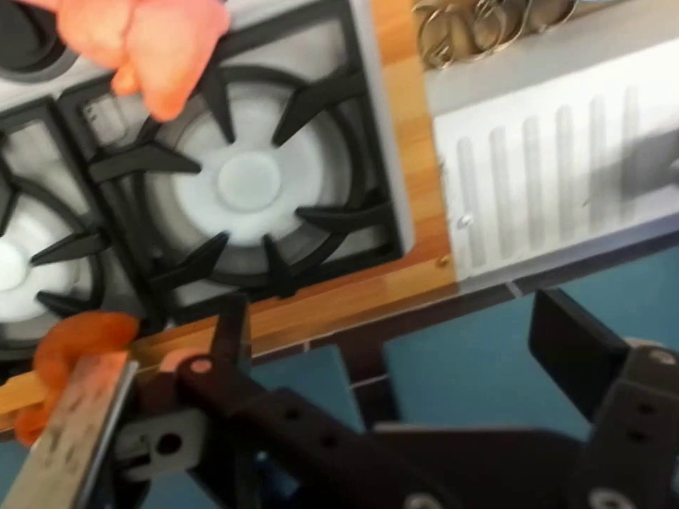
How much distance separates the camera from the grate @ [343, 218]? 10.4 inches
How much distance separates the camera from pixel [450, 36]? 13.5 inches
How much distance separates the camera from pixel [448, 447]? 3.6 inches
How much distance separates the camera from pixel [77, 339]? 10.0 inches
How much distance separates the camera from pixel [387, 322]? 12.9 inches
